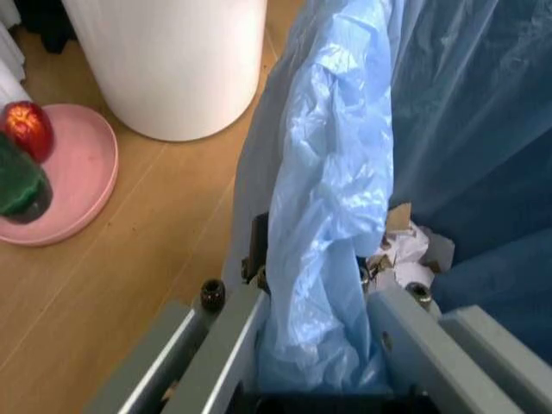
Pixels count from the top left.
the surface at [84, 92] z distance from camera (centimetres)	58
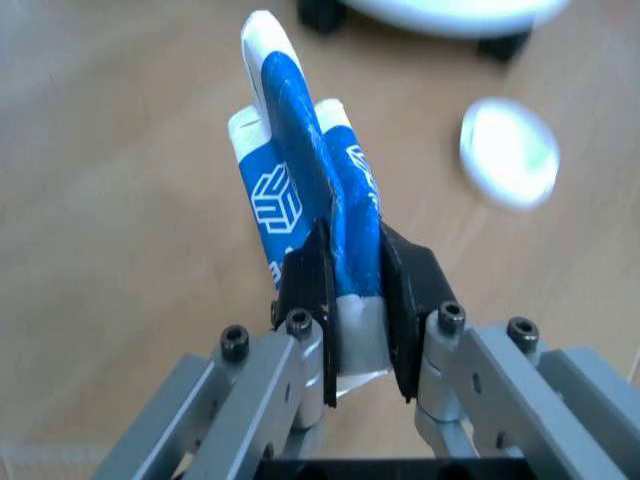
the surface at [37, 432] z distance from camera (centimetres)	23
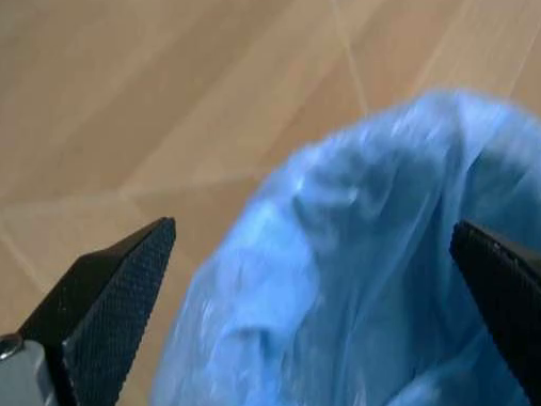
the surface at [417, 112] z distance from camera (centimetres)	24
